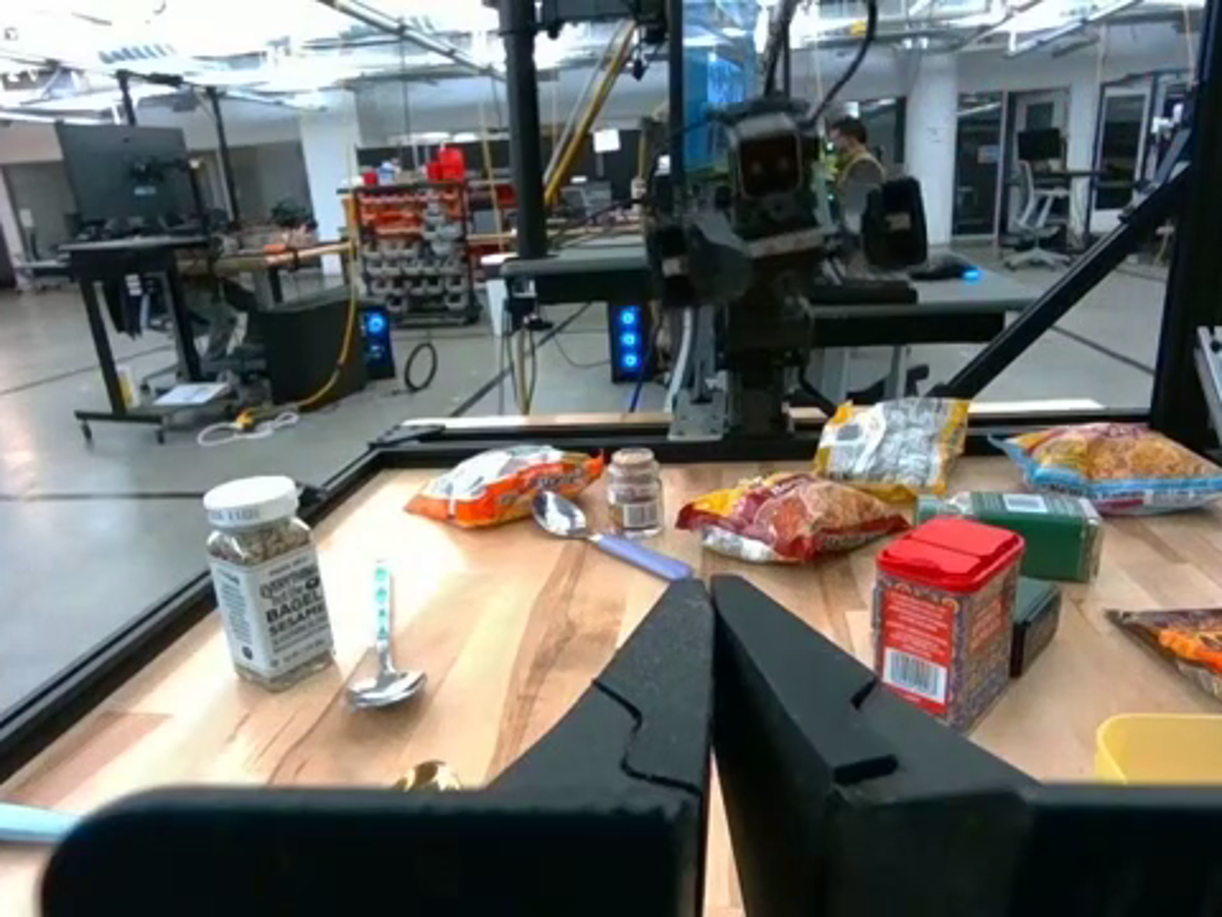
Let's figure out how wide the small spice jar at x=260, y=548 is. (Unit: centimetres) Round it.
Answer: 5
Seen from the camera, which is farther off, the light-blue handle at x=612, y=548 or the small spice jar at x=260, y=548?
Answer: light-blue handle
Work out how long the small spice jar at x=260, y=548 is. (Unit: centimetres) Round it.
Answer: 11
